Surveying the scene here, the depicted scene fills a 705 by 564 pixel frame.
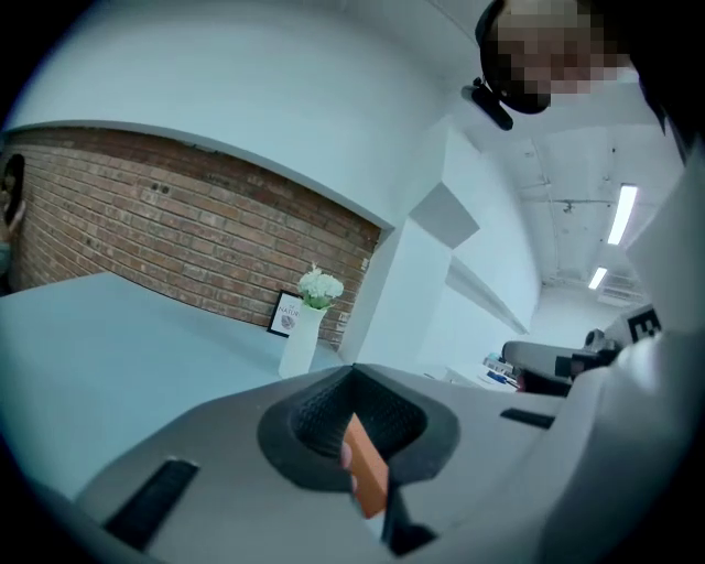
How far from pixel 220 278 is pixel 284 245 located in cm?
32.3

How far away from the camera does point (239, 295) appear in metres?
0.665

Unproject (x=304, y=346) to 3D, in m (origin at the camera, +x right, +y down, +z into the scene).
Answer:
(-0.138, 0.189, 0.459)

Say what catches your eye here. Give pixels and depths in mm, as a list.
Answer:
- tall white vase [300,344]: 456 mm

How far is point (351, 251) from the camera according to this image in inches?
34.00

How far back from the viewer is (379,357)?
0.787m

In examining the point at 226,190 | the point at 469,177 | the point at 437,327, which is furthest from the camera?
the point at 437,327

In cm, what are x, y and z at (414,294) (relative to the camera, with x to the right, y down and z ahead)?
(32.0, 6.6, 81.8)

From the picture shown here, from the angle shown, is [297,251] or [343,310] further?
[343,310]

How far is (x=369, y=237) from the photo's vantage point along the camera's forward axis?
0.895 m

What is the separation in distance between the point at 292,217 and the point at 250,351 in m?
0.585

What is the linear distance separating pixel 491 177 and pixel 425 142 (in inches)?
40.22

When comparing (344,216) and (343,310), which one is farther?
(343,310)

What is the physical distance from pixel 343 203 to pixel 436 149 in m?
0.560

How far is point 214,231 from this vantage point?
0.579 metres

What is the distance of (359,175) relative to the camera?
2.201 ft

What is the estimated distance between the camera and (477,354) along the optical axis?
178.2cm

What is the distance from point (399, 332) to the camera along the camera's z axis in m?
0.812
